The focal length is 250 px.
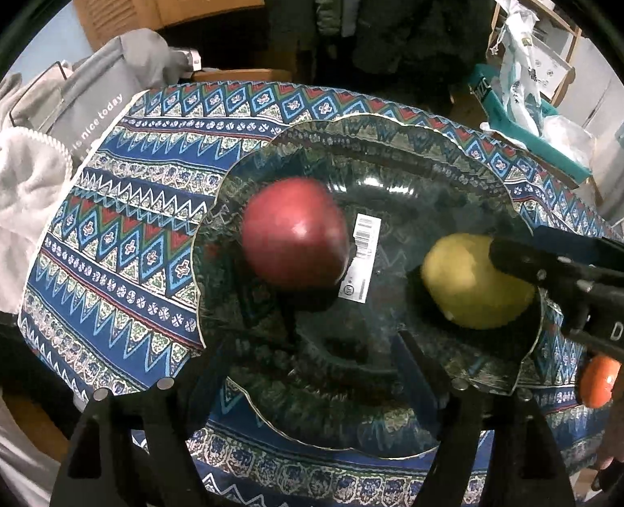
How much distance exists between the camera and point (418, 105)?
59.3cm

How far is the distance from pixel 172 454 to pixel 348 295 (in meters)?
0.153

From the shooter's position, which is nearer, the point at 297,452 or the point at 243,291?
the point at 297,452

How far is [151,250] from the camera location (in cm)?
19.3

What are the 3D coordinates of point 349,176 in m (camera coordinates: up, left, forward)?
(0.070, -0.034, 0.217)

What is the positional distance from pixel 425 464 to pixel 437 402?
4.85 inches

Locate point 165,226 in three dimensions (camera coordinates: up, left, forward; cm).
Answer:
(2.7, 13.7, 20.3)

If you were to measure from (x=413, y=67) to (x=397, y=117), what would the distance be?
38.0cm

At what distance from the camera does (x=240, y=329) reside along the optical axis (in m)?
0.166

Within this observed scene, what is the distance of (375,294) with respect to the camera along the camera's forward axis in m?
0.178

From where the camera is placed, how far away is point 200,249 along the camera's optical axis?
0.487ft

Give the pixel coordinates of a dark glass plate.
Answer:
(394, 163)

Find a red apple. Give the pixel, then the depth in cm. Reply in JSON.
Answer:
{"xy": [295, 232], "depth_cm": 13.0}

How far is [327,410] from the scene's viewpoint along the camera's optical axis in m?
0.135

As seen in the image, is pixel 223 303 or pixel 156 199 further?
pixel 156 199

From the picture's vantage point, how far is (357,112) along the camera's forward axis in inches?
9.30

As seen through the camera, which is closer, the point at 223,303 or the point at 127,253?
the point at 223,303

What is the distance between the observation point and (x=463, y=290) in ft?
0.416

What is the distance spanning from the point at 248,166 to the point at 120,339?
179 millimetres

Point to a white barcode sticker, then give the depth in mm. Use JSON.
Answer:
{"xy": [362, 258], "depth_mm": 189}
